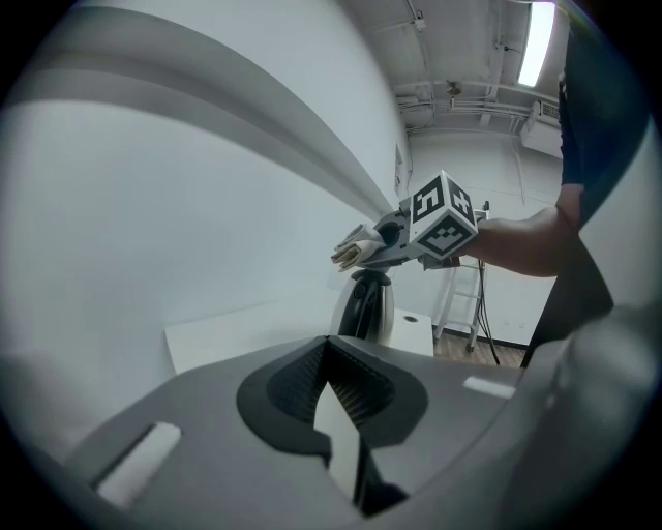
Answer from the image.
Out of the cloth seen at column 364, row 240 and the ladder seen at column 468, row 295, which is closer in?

the cloth

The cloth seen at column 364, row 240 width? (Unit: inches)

around 1.9 in

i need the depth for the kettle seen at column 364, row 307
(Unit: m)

around 0.254 m

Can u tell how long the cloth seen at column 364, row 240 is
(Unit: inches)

around 3.7 in

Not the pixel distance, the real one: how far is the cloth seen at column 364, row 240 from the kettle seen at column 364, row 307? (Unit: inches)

around 4.4 in

